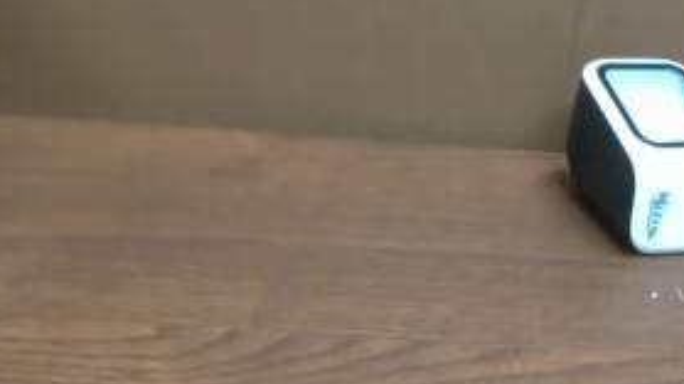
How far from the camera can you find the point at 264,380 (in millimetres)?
367

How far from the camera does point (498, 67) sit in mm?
608

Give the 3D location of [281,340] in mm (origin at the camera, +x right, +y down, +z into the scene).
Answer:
(-30, 74, 394)

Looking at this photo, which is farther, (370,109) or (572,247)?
(370,109)

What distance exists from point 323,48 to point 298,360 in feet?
0.972

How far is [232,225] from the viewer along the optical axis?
19.45 inches

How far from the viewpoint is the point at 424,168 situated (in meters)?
0.586

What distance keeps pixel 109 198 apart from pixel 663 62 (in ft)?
1.251

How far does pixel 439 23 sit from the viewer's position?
596mm

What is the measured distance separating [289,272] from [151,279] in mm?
75

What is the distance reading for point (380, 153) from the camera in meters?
0.604

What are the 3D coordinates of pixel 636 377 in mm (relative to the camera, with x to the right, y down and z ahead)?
(145, 91, 383)

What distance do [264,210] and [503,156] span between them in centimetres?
20.4

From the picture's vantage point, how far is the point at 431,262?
0.468 meters

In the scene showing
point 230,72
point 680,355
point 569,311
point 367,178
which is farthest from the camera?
point 230,72

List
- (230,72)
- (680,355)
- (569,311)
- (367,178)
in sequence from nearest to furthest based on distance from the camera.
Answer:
1. (680,355)
2. (569,311)
3. (367,178)
4. (230,72)

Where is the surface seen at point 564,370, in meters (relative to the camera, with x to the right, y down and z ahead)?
(0.109, 0.088, 0.384)

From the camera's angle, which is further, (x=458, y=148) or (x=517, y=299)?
(x=458, y=148)

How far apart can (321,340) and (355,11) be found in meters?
0.288

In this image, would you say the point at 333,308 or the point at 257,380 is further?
the point at 333,308

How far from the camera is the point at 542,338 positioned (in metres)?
0.408

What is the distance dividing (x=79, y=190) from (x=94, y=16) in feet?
0.512

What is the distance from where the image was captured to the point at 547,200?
1.812ft
